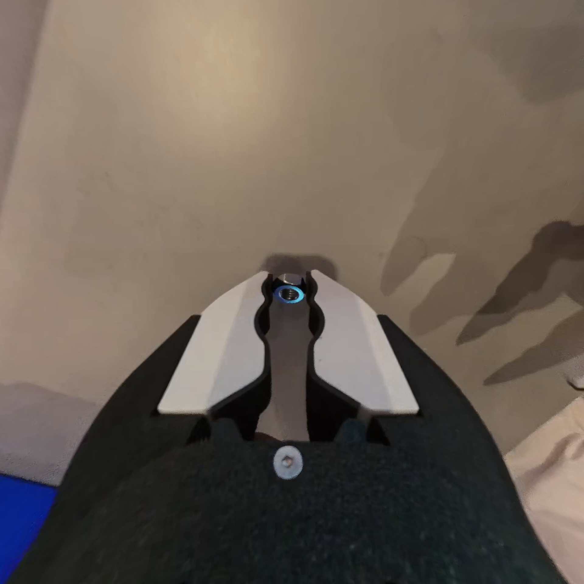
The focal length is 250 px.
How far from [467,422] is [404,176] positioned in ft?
0.409

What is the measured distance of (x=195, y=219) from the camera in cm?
13.3

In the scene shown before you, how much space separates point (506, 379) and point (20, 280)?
34.7 cm

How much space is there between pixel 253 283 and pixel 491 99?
0.155 m

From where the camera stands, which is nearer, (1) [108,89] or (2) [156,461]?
(2) [156,461]

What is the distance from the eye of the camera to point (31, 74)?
0.342 feet

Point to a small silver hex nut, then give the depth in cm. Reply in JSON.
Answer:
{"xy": [289, 292], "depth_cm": 13.8}

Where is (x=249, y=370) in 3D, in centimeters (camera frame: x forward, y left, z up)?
(7.3, 1.3, -2.3)

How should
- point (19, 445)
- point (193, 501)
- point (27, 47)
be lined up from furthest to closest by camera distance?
point (19, 445)
point (27, 47)
point (193, 501)

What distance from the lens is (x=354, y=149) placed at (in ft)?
0.422

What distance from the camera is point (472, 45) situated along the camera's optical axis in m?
0.117

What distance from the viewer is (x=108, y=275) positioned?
5.46 inches

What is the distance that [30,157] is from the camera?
4.52 inches

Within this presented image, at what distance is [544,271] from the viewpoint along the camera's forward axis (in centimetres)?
16.9

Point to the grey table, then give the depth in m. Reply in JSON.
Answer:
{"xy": [221, 158], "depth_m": 0.124}

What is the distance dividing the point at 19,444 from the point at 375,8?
33.8 cm

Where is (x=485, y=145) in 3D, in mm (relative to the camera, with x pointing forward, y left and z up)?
(135, -106, 81)

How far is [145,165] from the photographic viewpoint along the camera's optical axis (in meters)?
0.121

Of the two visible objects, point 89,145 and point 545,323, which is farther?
point 545,323
